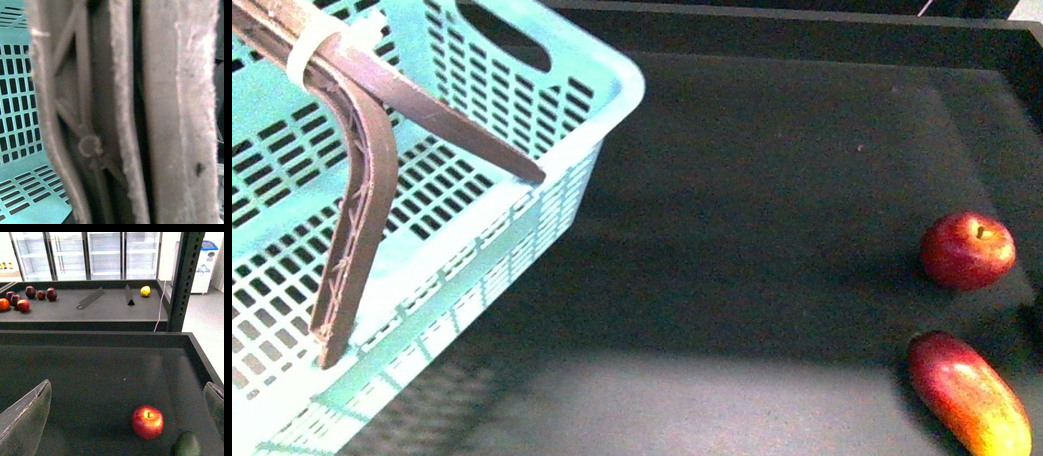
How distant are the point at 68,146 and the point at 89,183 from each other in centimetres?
1.7

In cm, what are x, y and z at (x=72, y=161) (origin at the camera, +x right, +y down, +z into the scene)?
(-1.6, 1.9, 8.2)

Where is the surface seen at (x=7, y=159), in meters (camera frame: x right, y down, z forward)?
(-0.154, 0.070, 0.305)

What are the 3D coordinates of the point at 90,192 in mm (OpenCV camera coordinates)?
(-9, 32, 82)

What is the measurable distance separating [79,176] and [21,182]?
0.838ft

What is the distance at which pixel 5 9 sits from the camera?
21.4 cm

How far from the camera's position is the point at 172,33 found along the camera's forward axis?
75 millimetres

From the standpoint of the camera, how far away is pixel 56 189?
0.28 meters

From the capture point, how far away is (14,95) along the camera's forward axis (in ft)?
1.00

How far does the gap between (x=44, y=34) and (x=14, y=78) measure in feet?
0.83

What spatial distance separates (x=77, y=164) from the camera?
0.08 meters

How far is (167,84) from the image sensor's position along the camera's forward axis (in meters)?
0.08

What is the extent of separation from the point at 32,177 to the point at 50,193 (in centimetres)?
5.0

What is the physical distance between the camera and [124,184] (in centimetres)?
8.1

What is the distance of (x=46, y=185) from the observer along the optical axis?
287mm

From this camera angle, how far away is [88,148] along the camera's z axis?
0.262 ft
